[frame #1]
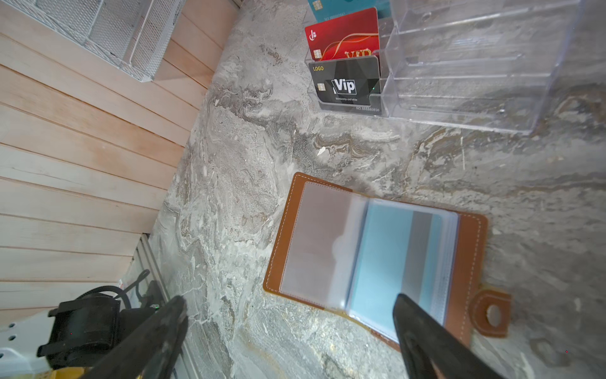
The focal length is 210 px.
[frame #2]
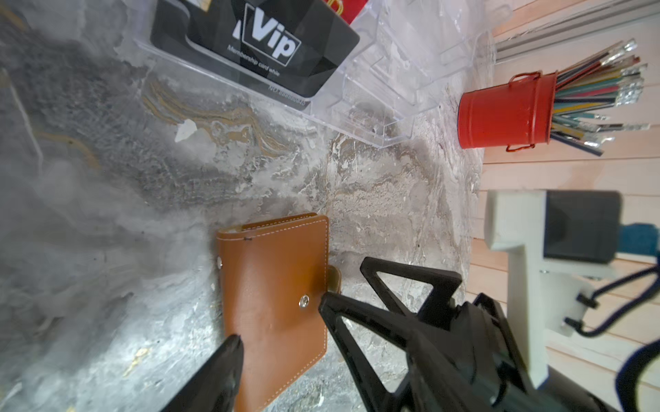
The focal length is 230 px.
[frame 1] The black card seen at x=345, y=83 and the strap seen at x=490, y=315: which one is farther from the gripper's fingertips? the black card
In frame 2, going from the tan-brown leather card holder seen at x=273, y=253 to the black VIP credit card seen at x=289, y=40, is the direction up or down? up
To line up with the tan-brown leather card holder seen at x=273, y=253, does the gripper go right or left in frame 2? left
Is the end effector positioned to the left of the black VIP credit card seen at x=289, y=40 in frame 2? no
